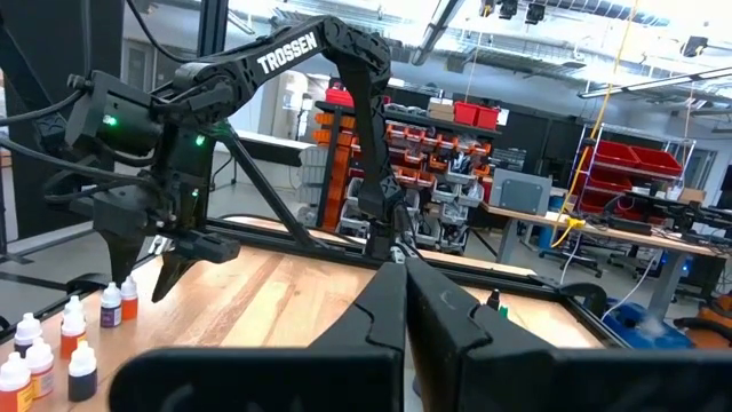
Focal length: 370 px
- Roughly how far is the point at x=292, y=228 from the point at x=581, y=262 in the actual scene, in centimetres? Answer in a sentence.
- The point at x=292, y=228 and the point at x=581, y=262 sit about 365.6 centimetres from each other.
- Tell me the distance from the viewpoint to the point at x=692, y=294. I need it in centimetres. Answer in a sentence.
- The estimated depth of the point at x=692, y=294 from the camera is 308.5 centimetres.
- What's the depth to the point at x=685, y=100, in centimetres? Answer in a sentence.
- Along the camera's viewing axis, the point at x=685, y=100 is 439.1 centimetres out.
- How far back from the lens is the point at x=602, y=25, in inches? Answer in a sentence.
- The distance from the camera to the point at x=602, y=25 is 164.6 inches.
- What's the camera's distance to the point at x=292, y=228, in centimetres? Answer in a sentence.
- The distance between the lens and the point at x=292, y=228 is 69.7 centimetres.
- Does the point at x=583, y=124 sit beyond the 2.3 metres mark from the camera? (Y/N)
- Y
